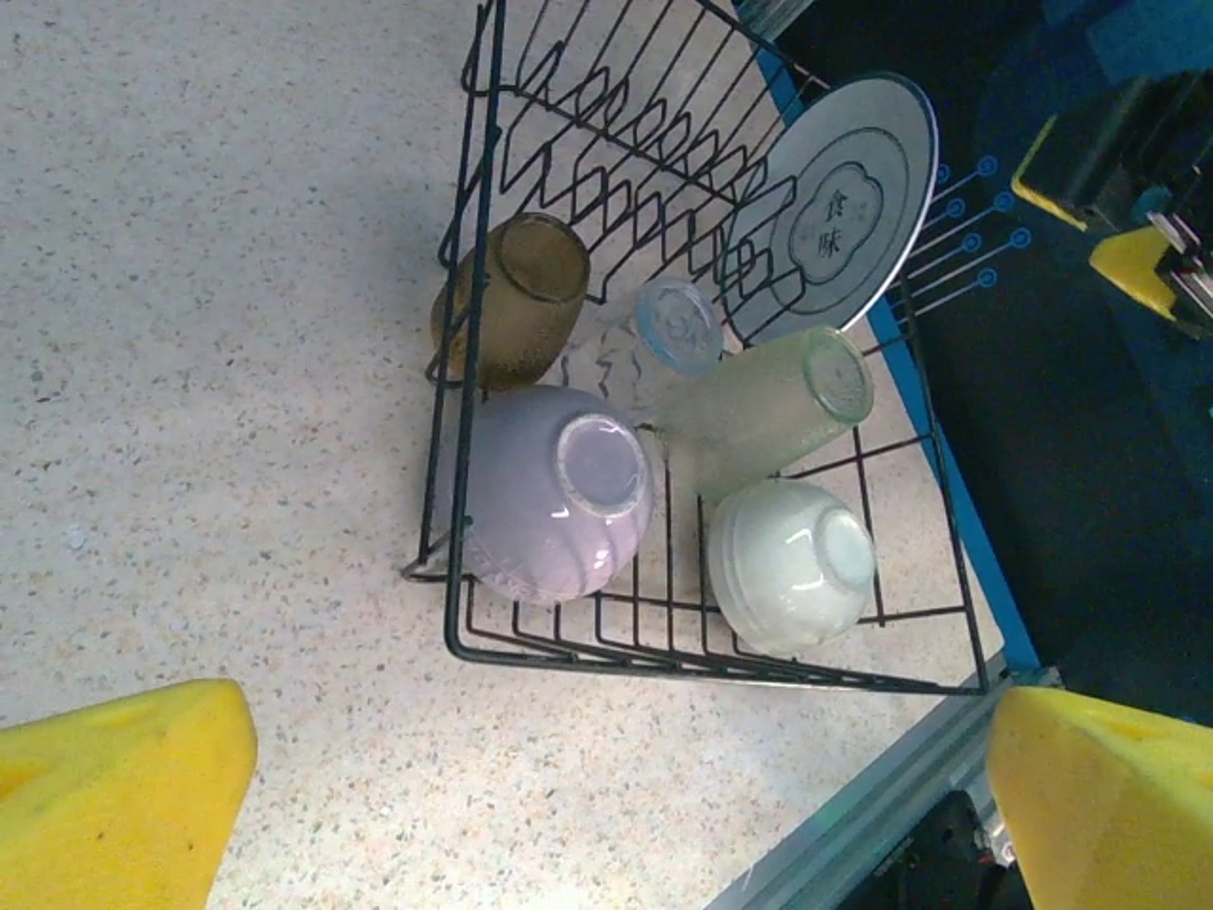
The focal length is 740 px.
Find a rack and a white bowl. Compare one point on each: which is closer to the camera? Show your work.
Rack: pixel (626, 122), depth ≈ 58.9 cm
White bowl: pixel (789, 550), depth ≈ 42.4 cm
Comparison: 42.4 < 58.9
Closer: white bowl
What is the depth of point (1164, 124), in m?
0.299
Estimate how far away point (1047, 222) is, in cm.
63.9
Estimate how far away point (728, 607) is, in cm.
43.7
